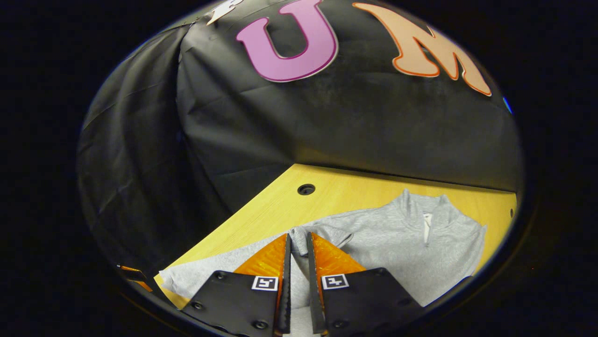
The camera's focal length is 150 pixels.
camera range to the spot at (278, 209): 39.2 cm
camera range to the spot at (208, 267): 22.8 cm
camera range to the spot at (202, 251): 27.8 cm
